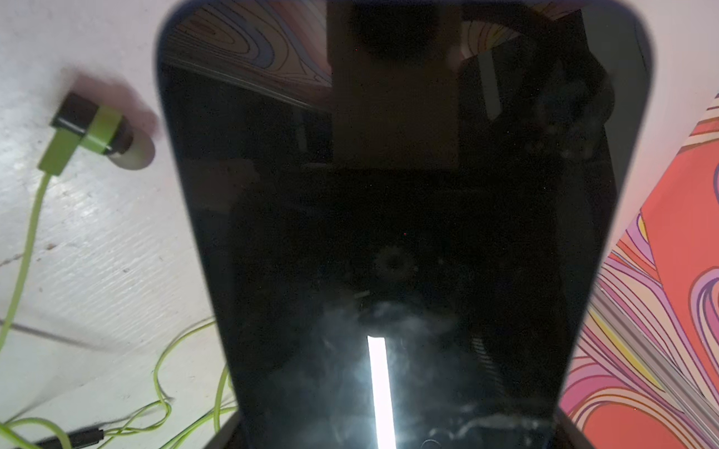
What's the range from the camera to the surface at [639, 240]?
Depth: 59.9 cm.
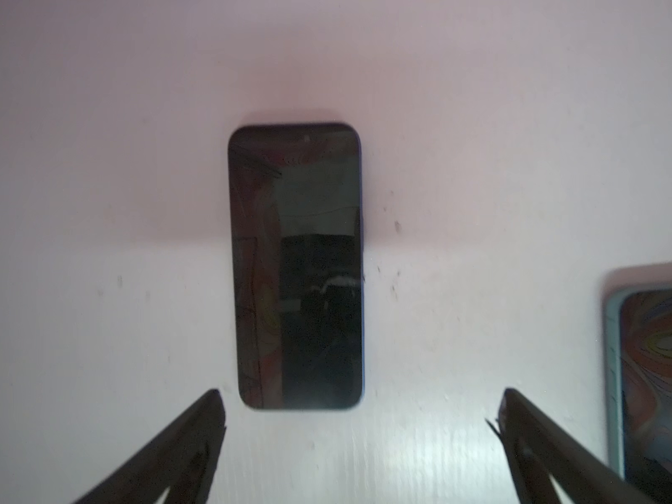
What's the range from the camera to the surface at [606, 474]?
Depth: 5.7 cm.
